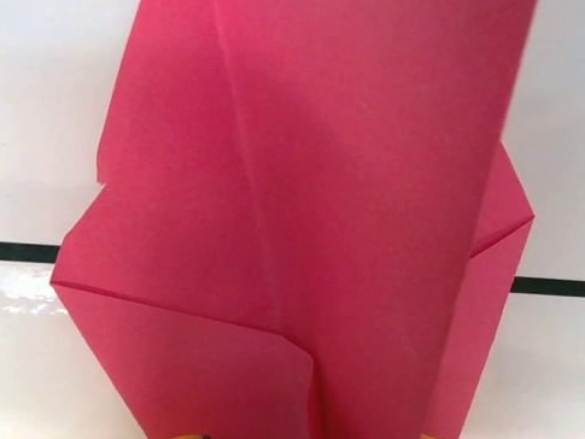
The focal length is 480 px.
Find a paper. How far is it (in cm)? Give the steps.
Pixel: (265, 277)
Endpoints: (56, 271), (510, 279)
Size in the image = √((510 − 56)² + (279 − 271)²) = 454 px
Actual size ≈ 10.1 cm
Distance = focal length × actual size / size in the image = 480 × 10.1 / 454 = 10.7 cm
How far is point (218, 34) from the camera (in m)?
0.10
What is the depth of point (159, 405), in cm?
10.1
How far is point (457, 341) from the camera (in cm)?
11.0
